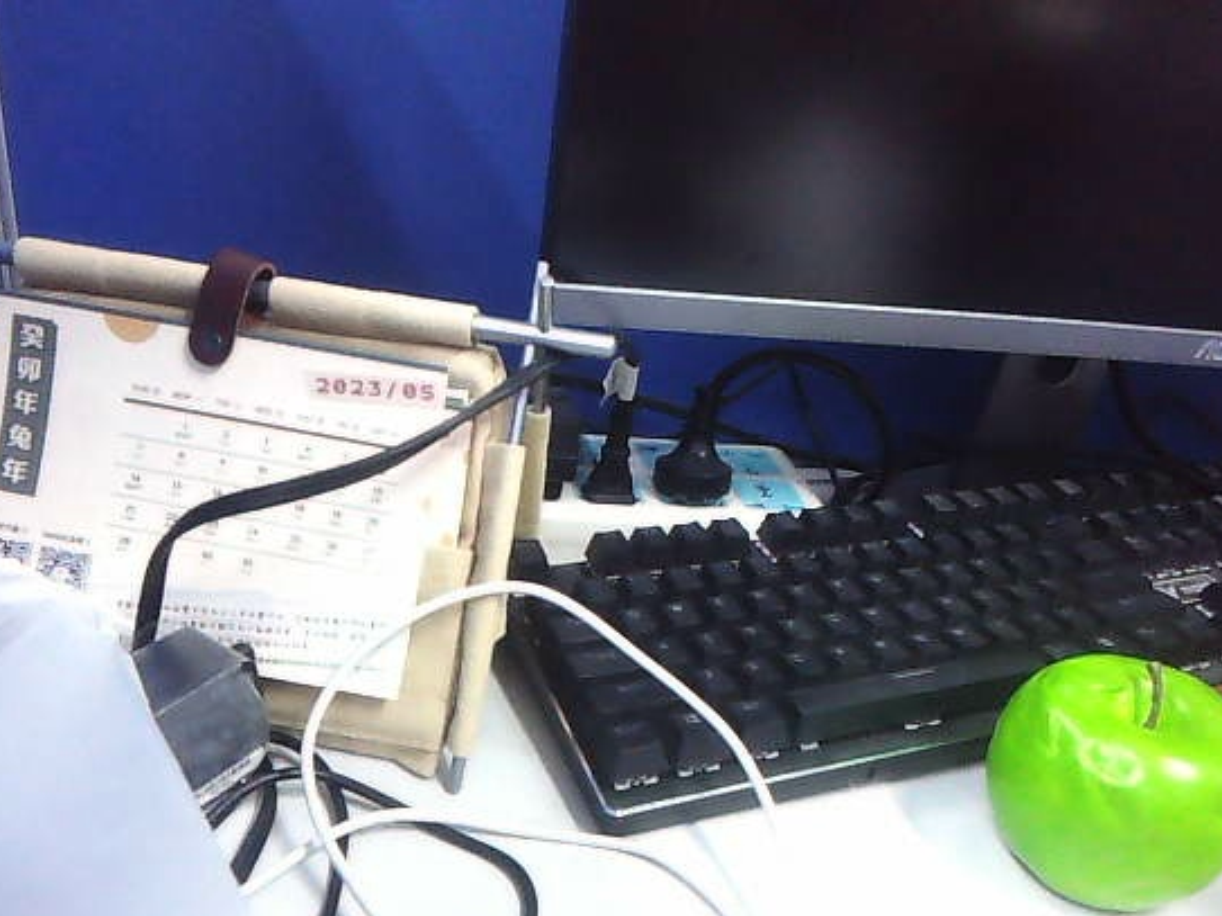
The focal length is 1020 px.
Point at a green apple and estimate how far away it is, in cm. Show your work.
Pixel: (1124, 784)
Edges: (1124, 656), (1124, 912)
Size in the image = 912 − 656 = 256 px
Physical size ≈ 8.2 cm
Depth = focal length × physical size / size in the image = 1020 × 8.2 / 256 = 32.7 cm
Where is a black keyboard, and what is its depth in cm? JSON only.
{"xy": [896, 620], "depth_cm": 41.2}
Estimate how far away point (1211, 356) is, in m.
0.46
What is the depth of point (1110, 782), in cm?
31.4
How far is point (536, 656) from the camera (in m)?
0.39
